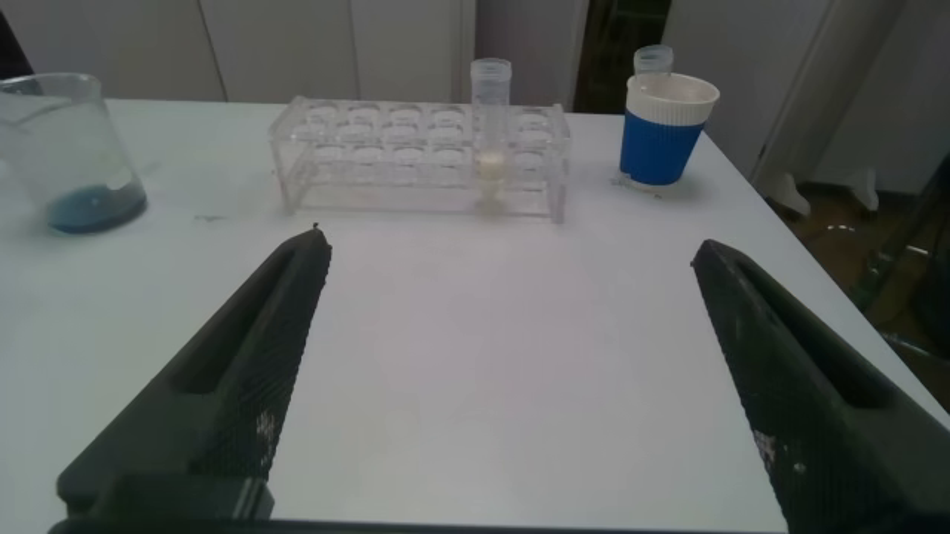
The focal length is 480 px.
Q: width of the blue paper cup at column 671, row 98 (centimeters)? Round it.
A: Best guess: 6 centimeters.
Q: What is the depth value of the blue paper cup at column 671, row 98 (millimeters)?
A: That's 431 millimeters.
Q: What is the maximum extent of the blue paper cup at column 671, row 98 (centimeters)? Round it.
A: close to 10 centimeters
